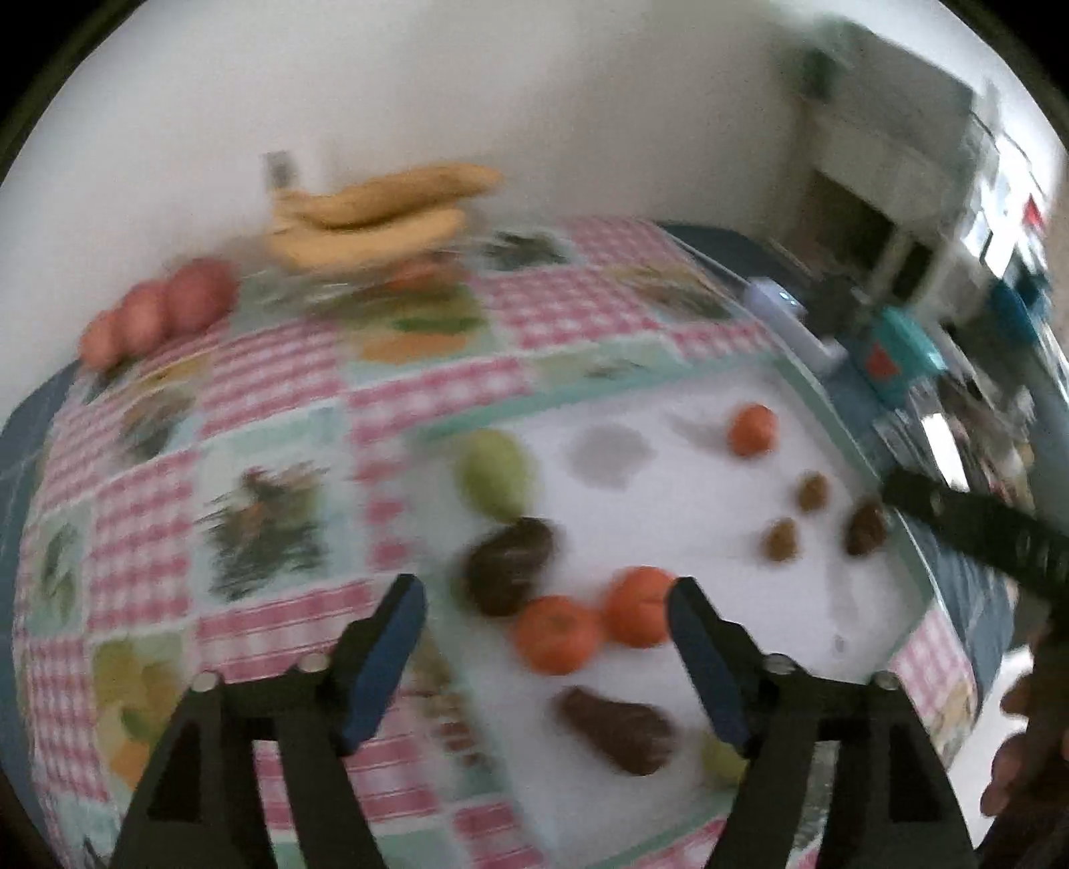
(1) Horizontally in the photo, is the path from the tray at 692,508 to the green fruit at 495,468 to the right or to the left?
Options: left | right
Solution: left
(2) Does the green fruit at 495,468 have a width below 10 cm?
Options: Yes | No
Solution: Yes
